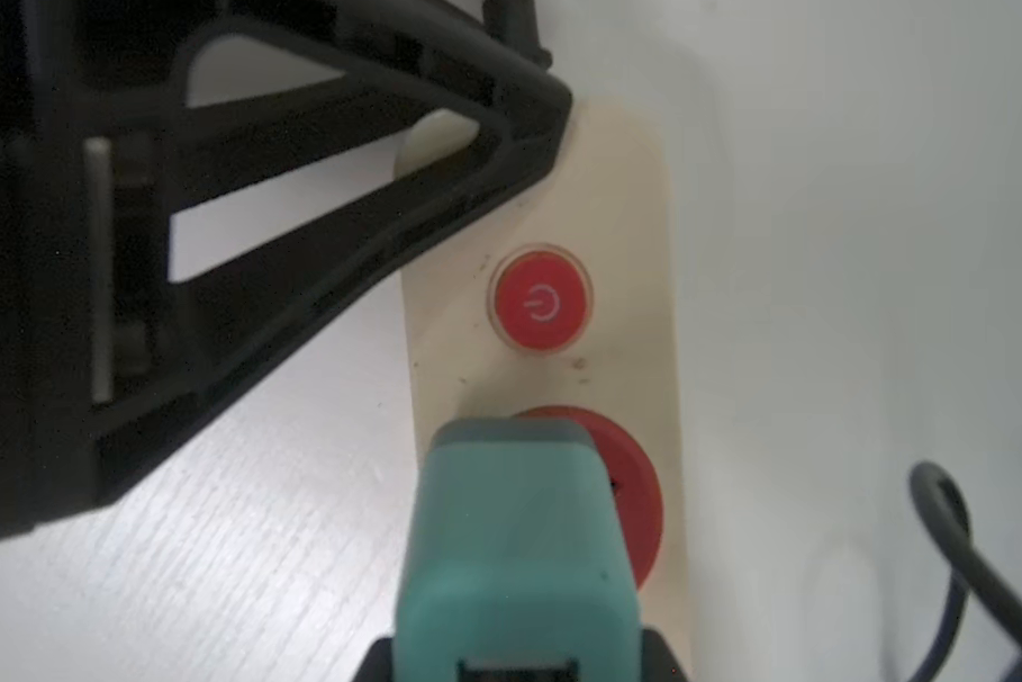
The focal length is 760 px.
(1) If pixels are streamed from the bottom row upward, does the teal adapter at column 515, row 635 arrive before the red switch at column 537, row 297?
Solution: Yes
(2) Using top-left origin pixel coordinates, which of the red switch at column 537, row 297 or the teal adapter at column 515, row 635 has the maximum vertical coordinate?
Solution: The teal adapter
